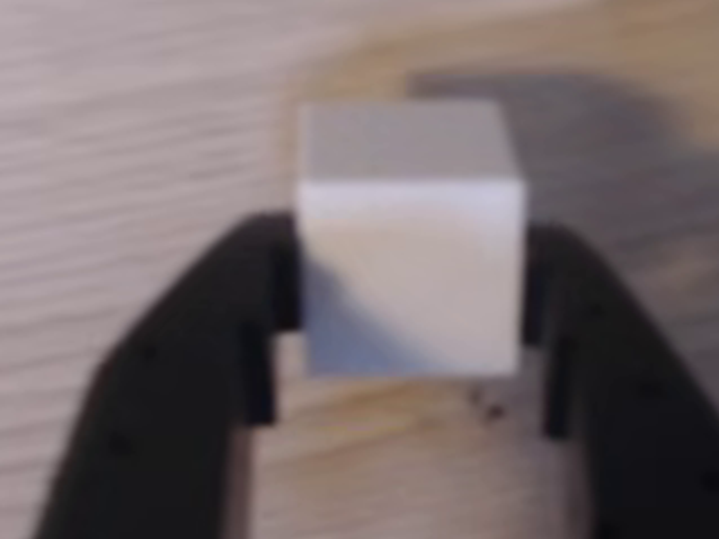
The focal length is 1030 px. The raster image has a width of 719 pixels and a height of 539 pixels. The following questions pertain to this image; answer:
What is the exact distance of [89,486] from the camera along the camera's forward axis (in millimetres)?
83

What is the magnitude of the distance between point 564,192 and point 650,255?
0.062 ft

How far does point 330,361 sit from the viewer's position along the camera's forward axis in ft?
0.404

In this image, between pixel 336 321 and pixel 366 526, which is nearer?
pixel 336 321

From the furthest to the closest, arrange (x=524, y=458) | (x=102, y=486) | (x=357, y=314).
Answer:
(x=524, y=458), (x=357, y=314), (x=102, y=486)

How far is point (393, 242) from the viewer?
0.117 meters

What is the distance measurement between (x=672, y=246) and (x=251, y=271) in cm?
8.1

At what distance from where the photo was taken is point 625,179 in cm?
15.9

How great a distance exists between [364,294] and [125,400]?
36 mm

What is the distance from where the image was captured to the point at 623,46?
6.03 inches

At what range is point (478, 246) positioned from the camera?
117 mm

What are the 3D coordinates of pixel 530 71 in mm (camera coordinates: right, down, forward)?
(26, -30, 153)

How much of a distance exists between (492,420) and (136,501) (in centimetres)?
9.5

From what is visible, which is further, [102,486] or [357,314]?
[357,314]

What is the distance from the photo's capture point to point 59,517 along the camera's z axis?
8.0 centimetres

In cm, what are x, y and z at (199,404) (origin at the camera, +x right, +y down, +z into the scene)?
(-1.5, 1.3, 9.3)

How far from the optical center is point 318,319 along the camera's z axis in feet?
0.397

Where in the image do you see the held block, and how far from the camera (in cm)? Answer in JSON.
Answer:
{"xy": [411, 237], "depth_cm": 11.7}
